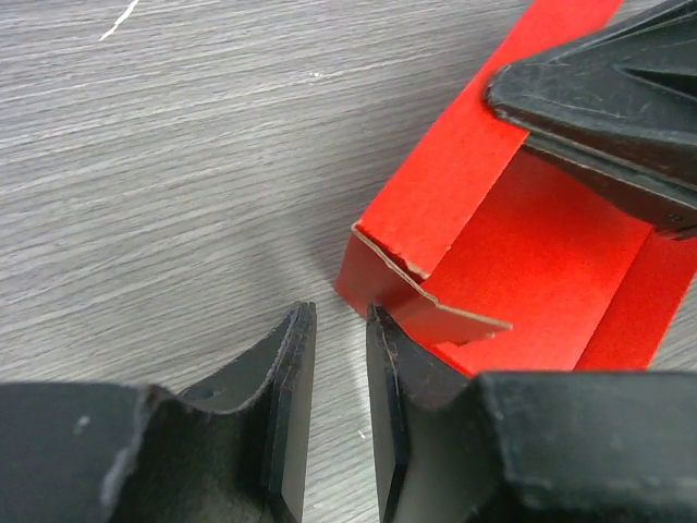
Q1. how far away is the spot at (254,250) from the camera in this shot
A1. 178 millimetres.

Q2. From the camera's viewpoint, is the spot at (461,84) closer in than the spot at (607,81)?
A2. No.

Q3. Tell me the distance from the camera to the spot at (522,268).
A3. 192 millimetres.

